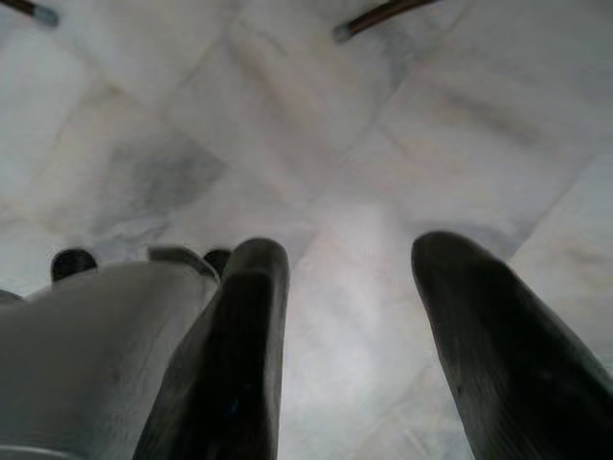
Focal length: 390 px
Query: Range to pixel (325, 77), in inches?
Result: Depth: 24.9 inches.
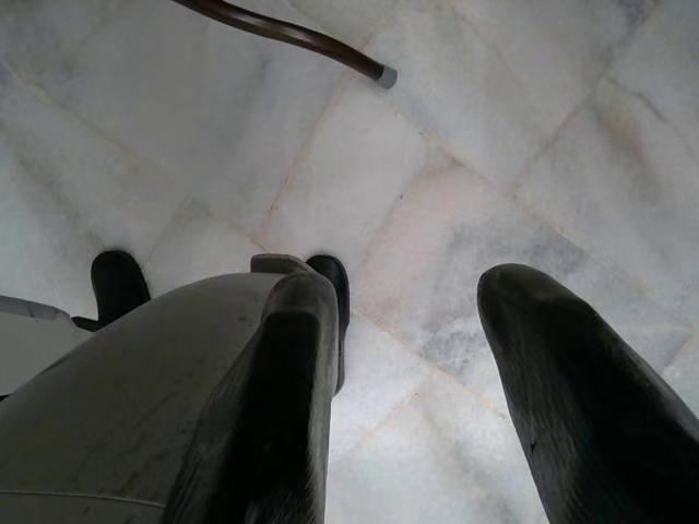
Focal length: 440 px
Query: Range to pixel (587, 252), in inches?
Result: Depth: 24.0 inches.
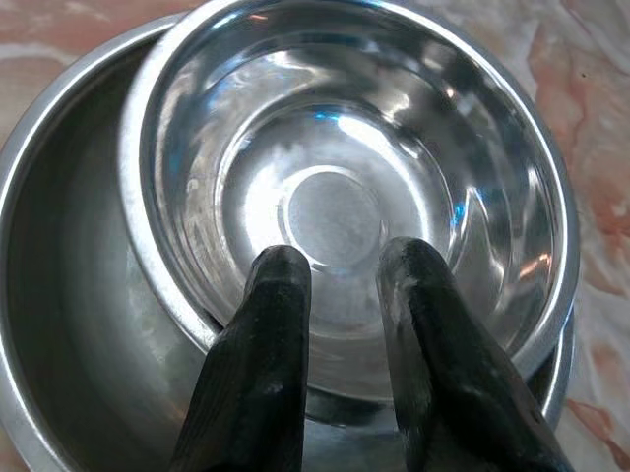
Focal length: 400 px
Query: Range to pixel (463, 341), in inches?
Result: Depth: 2.5 inches.
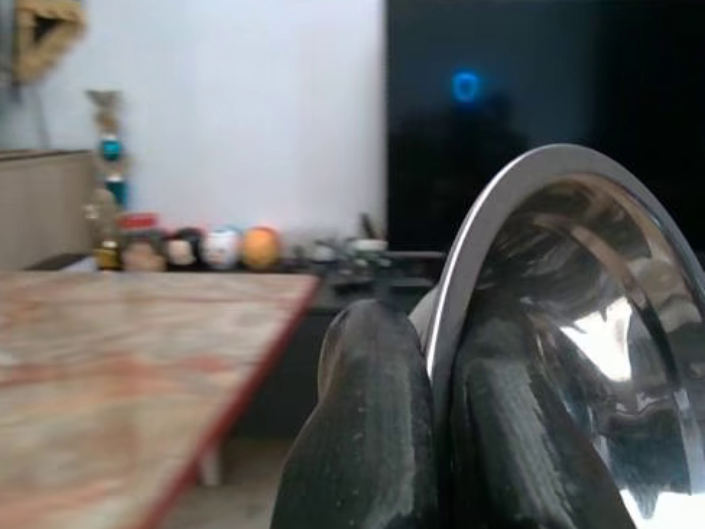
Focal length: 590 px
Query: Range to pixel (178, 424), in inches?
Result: Depth: 20.1 inches.
